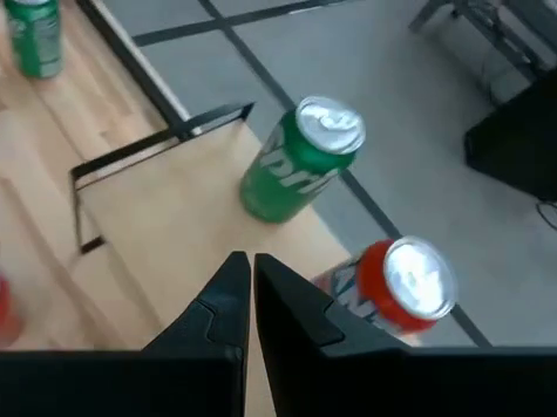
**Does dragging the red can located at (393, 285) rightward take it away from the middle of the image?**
yes

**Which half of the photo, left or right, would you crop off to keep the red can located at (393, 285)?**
left

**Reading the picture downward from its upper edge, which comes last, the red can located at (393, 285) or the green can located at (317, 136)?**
the red can

